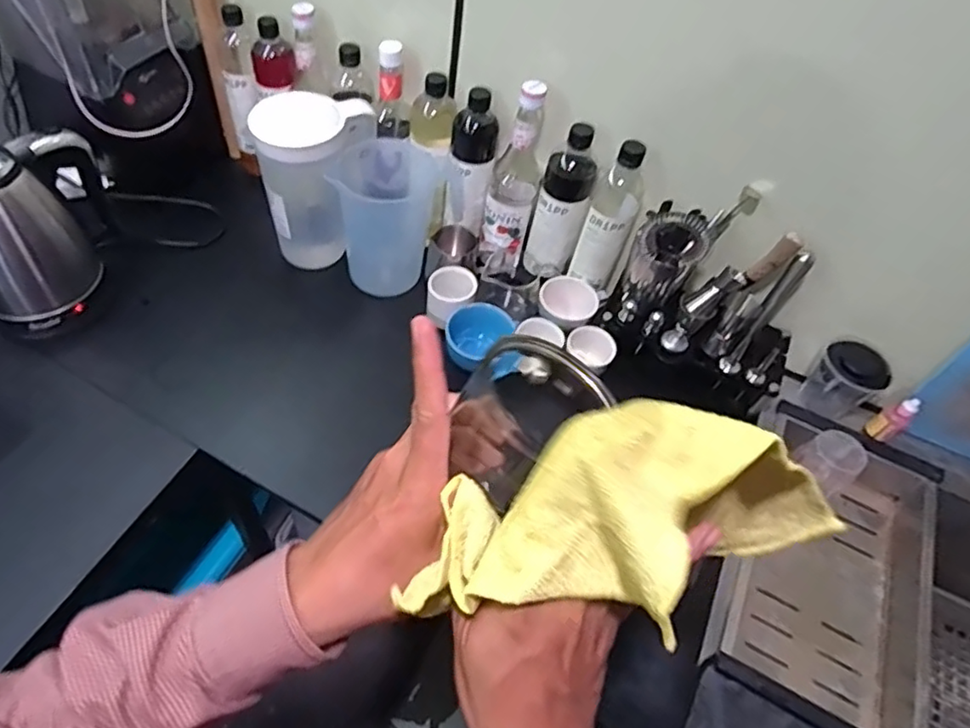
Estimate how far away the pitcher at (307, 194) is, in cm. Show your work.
Endpoints: (310, 91), (310, 271)
Real size ~ 26.2 cm
Size in pixels = 271 - 91 = 180 px
Focal length ~ 610 px
Distance from the camera = focal length * real size / size in pixels = 610 * 26.2 / 180 = 88.8 cm
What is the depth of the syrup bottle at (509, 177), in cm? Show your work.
Endpoints: (540, 80), (492, 273)
Real size ~ 27.0 cm
Size in pixels = sqrt((540 - 492)**2 + (273 - 80)**2) = 199 px
Distance from the camera = focal length * real size / size in pixels = 610 * 27.0 / 199 = 82.8 cm
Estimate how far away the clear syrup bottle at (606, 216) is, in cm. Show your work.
Endpoints: (636, 140), (587, 285)
Real size ~ 20.7 cm
Size in pixels = sqrt((636 - 587)**2 + (285 - 140)**2) = 153 px
Distance from the camera = focal length * real size / size in pixels = 610 * 20.7 / 153 = 82.5 cm
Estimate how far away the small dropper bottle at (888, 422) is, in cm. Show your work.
Endpoints: (868, 437), (920, 400)
Real size ~ 8.1 cm
Size in pixels = sqrt((920 - 868)**2 + (437 - 400)**2) = 64 px
Distance from the camera = focal length * real size / size in pixels = 610 * 8.1 / 64 = 77.2 cm
